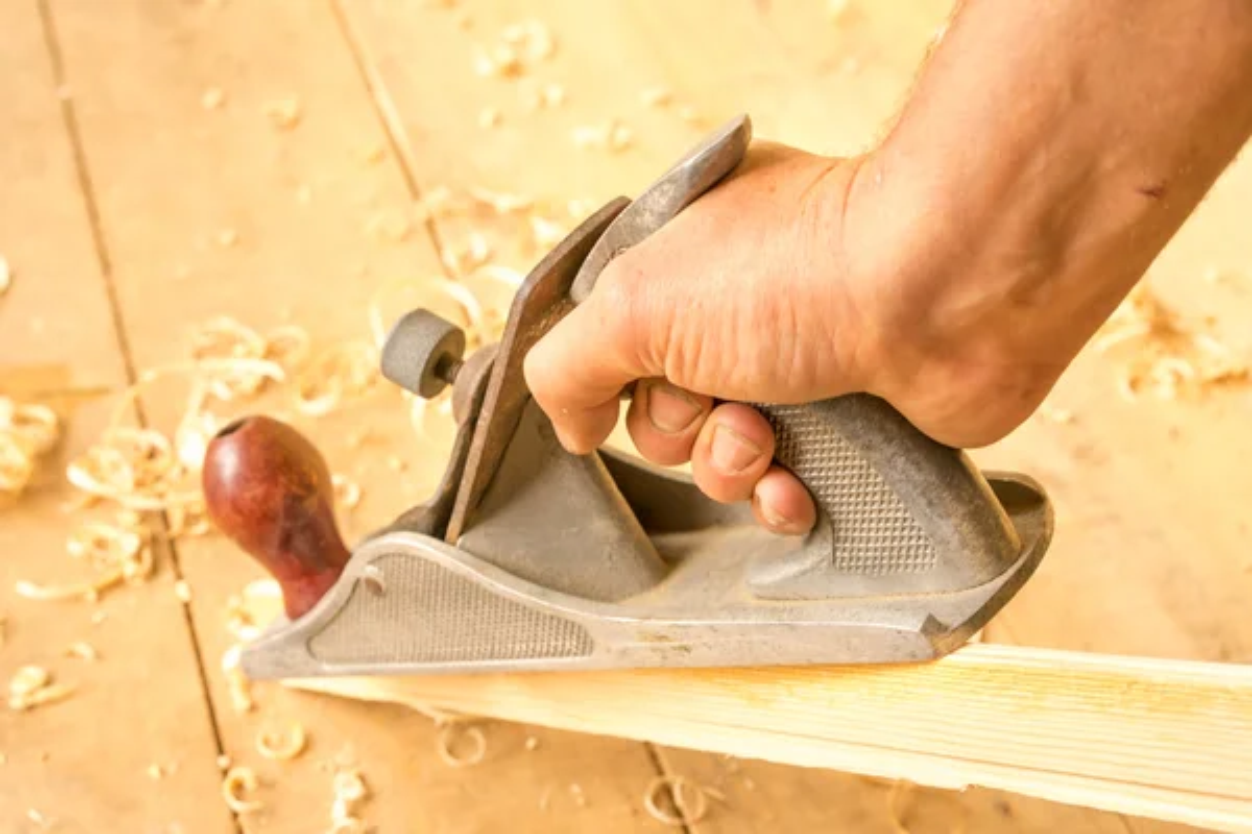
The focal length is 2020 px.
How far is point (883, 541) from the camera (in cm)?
49.5
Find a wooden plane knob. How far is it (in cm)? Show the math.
Position in the image: (276, 505)
Edge pixels: (234, 422), (322, 595)
Span in the image = √((322 − 234)² + (595 − 422)²) = 194 px
Physical span ≈ 5.7 cm
Distance from the camera = focal length × physical span ÷ span in the image = 2020 × 5.7 ÷ 194 = 59.4 cm
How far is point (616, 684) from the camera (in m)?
0.577
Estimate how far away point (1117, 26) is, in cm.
40.8
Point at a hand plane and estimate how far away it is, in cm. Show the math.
Position in the image: (618, 518)
Edge pixels: (211, 511), (1050, 524)
Span in the image = √((1050 − 211)² + (524 − 511)²) = 839 px
Physical span ≈ 22.7 cm
Distance from the camera = focal length × physical span ÷ span in the image = 2020 × 22.7 ÷ 839 = 54.7 cm
